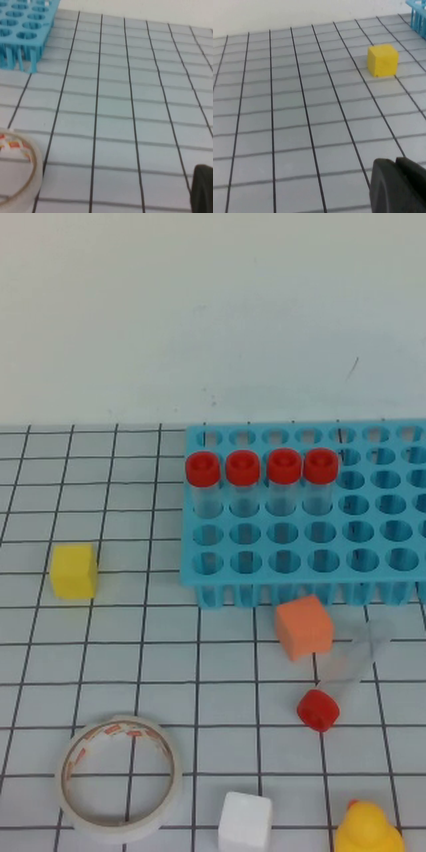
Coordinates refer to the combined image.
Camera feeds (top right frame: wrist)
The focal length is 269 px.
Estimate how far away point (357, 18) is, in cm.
65.7
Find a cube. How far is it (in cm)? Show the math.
Position in the image: (382, 60)
Opposite edges: (382, 44), (382, 76)
Apparent span = 76 - 44 = 32 px
Physical span ≈ 5.4 cm
Depth = focal length × physical span / apparent span = 269 × 5.4 / 32 = 45.4 cm
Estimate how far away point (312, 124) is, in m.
0.38
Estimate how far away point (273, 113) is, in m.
0.41
